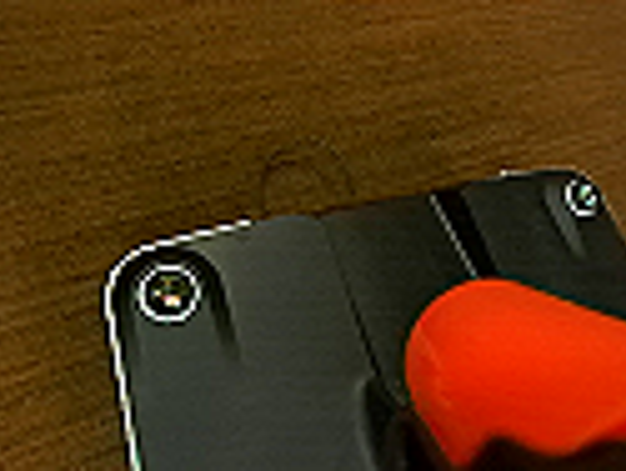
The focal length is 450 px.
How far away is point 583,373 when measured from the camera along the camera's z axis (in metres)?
0.17

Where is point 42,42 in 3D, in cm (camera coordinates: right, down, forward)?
(-45.6, -32.7, 81.0)

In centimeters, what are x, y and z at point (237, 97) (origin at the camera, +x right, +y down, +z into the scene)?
(-13.3, -24.7, 82.9)

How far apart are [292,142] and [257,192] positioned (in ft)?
0.49

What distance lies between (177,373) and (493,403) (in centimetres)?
32.6

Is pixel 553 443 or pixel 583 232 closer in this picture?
pixel 553 443

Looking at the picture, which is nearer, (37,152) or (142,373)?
(142,373)

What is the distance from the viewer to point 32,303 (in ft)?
2.21

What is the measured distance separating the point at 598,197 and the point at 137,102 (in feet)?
2.40

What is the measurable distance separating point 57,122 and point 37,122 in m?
0.03

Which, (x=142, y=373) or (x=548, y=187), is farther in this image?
(x=548, y=187)

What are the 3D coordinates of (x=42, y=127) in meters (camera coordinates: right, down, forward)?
(-0.429, -0.172, 0.762)

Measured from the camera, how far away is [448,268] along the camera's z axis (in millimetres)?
567

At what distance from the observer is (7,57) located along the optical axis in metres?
0.80

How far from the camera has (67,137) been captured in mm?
763

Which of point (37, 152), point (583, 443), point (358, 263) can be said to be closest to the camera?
point (583, 443)

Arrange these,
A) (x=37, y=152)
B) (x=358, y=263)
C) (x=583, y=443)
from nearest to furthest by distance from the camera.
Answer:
(x=583, y=443)
(x=358, y=263)
(x=37, y=152)

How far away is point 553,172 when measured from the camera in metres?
0.63

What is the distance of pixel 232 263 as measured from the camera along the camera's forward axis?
0.48 m

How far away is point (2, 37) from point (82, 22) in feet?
0.42

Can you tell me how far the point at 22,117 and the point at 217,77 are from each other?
0.32m

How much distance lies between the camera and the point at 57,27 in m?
0.82

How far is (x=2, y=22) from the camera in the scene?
81.9cm
